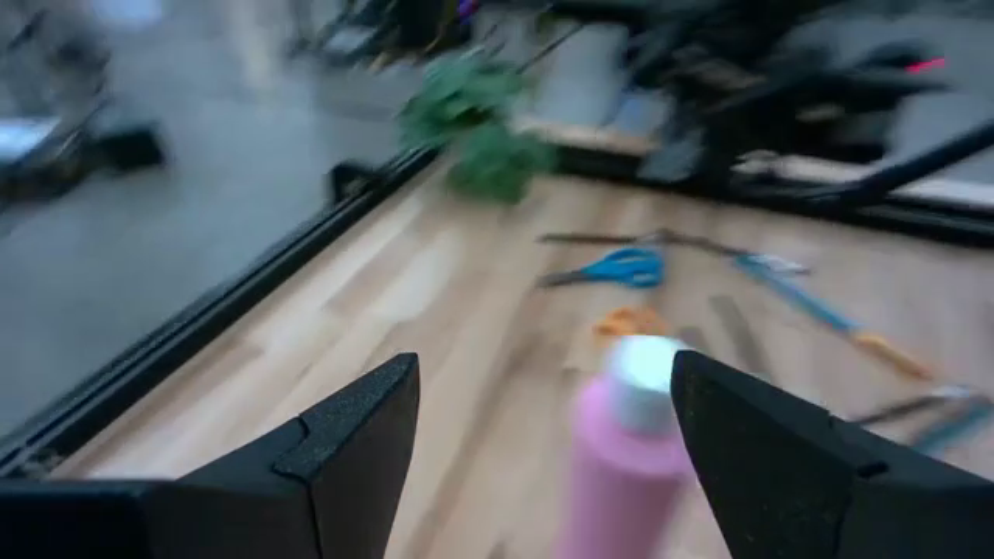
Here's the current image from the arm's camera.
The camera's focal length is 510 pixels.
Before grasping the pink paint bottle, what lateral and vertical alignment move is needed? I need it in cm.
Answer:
Right 3.2 cm, then down 5.8 cm
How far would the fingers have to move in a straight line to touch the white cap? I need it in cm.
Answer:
7.1 cm
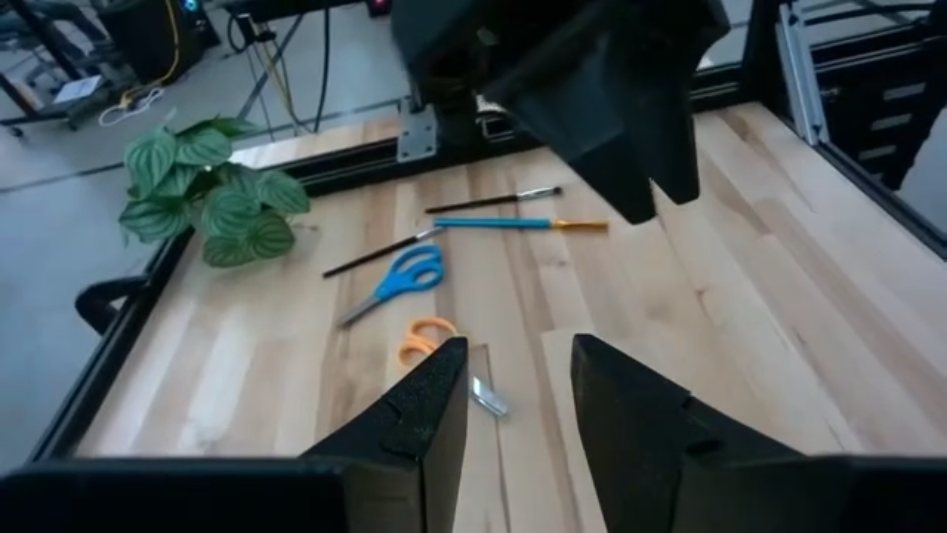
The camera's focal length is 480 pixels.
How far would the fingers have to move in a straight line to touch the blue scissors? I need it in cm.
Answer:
36.1 cm
